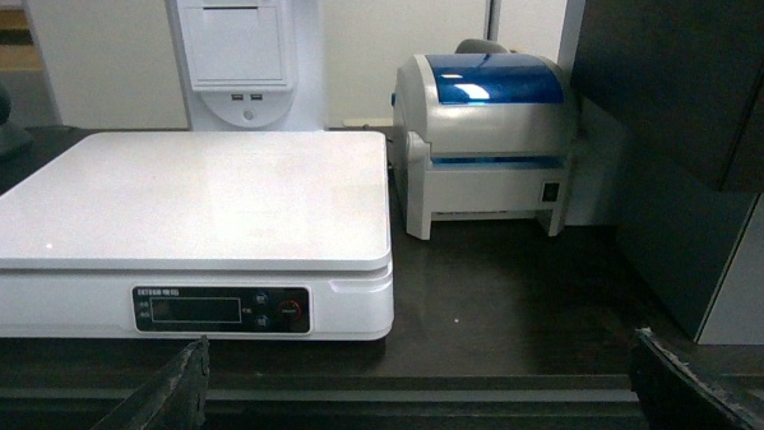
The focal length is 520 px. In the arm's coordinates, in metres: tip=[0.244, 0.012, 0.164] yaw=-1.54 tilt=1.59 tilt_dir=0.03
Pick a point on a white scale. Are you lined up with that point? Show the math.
White scale: pixel (59, 272)
Where the gripper would land if lowered straight down: below the image
Gap right in the image: about -0.239 m
Gap up in the image: about 0.240 m
Image right, in the arm's axes = (cos(yaw), sin(yaw)) = (cos(-1.54), sin(-1.54)) = (0.031, -1.000)
Image up, in the arm's axes = (-sin(yaw), cos(yaw)) = (1.000, 0.031)
Move = gap right * image right + gap up * image up = -0.239 * (0.031, -1.000) + 0.240 * (1.000, 0.031) = (0.233, 0.246) m
New position = tip + move = (0.244, 0.012) + (0.233, 0.246) = (0.477, 0.258) m
Length of the move = sqrt(0.233^2 + 0.246^2) = 0.339 m
Lined up (within 0.02 m)? 0.339 >= 0.02, so no
